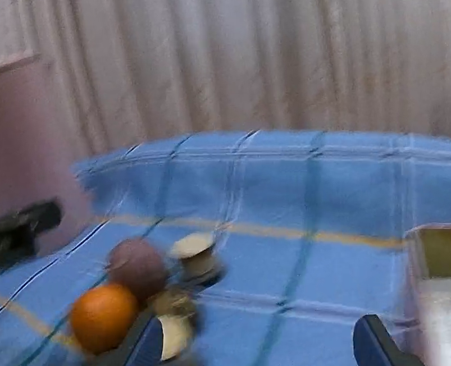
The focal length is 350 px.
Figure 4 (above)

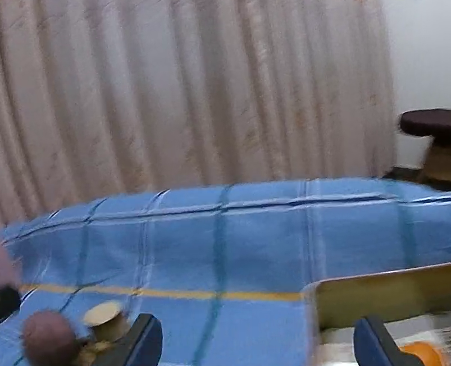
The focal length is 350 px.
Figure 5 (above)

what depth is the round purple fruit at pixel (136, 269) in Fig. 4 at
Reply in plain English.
Measured from the camera, the round purple fruit at pixel (136, 269) in Fig. 4 is 21.9 centimeters away.

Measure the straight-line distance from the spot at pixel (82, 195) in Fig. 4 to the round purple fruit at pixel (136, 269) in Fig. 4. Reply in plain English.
The actual distance between the spot at pixel (82, 195) in Fig. 4 and the round purple fruit at pixel (136, 269) in Fig. 4 is close to 21.3 centimeters.

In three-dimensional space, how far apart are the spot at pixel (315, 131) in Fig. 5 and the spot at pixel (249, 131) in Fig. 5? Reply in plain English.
The segment joining the spot at pixel (315, 131) in Fig. 5 and the spot at pixel (249, 131) in Fig. 5 has a length of 52.2 centimeters.

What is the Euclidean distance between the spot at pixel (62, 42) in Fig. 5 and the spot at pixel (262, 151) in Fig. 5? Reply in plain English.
The actual distance between the spot at pixel (62, 42) in Fig. 5 and the spot at pixel (262, 151) in Fig. 5 is close to 85.2 centimeters.

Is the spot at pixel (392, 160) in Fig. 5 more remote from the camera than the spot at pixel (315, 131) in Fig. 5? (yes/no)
yes

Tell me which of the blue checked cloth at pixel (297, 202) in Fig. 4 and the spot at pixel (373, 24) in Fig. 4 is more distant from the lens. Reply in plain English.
Seen from the camera, of the blue checked cloth at pixel (297, 202) in Fig. 4 and the spot at pixel (373, 24) in Fig. 4 the further one is the spot at pixel (373, 24) in Fig. 4.

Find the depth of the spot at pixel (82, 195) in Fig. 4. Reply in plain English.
The distance between the lens and the spot at pixel (82, 195) in Fig. 4 is 39.3 centimeters.

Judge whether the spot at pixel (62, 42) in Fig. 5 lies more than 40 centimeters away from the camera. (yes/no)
yes

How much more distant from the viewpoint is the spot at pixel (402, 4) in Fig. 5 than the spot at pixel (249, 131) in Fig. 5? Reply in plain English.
From the camera, the spot at pixel (402, 4) in Fig. 5 is more distant than the spot at pixel (249, 131) in Fig. 5 by 59.7 centimeters.

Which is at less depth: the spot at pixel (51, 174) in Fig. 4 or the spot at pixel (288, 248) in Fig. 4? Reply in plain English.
Comparing how far the spot at pixel (51, 174) in Fig. 4 and the spot at pixel (288, 248) in Fig. 4 are from the camera, the nearer is the spot at pixel (288, 248) in Fig. 4.

